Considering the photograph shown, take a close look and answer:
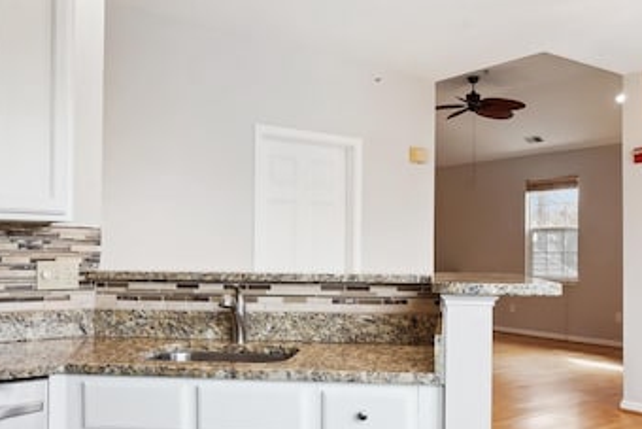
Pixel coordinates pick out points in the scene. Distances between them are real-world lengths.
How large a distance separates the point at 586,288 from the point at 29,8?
776 centimetres

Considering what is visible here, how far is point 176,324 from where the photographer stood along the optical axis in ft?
7.57

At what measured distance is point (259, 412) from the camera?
5.67 ft

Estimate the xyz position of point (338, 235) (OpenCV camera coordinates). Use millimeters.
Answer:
(136, 164, 4591)

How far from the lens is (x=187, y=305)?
231cm

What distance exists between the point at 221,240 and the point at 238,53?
4.13 feet

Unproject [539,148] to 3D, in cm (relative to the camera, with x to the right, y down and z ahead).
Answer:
(312, -93, 871)

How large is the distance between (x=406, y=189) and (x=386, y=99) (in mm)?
729

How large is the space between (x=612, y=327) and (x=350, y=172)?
5134 millimetres

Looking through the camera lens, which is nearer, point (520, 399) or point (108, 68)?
point (108, 68)

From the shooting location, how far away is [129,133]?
3701 millimetres

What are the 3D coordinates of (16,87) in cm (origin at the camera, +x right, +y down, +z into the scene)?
(-105, -43, 214)

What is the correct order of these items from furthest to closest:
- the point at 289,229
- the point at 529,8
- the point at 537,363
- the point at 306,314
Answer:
the point at 537,363, the point at 289,229, the point at 529,8, the point at 306,314

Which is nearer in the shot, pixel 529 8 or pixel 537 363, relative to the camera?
pixel 529 8

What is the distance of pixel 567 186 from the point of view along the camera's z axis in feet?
27.9

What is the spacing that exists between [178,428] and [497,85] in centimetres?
578

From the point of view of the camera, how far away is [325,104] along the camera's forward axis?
4499 mm

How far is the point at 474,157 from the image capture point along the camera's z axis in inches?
378

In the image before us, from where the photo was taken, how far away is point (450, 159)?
9902 mm

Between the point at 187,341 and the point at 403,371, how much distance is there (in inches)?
35.7

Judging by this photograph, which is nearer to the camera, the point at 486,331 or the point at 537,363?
the point at 486,331

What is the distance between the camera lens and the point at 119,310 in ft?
7.78

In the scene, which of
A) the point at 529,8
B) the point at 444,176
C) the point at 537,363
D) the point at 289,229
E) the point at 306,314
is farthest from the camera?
the point at 444,176
